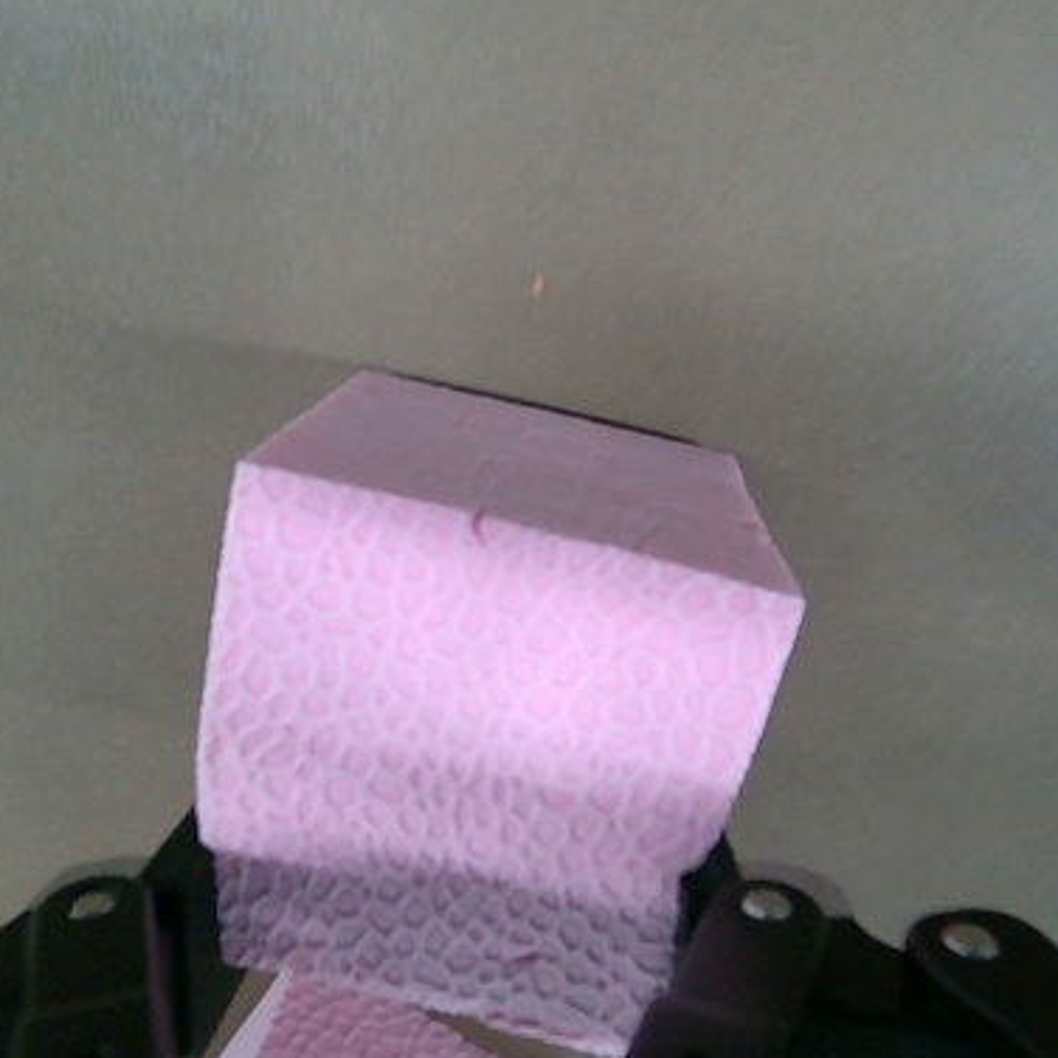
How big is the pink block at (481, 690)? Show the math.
True span ≈ 8.3 cm
Edge pixels: (405, 996), (551, 414)
Apparent span = sqrt((551 - 405)^2 + (996 - 414)^2) = 600 px
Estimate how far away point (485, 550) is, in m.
0.12
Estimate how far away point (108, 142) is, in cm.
17.9
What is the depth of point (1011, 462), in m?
0.18
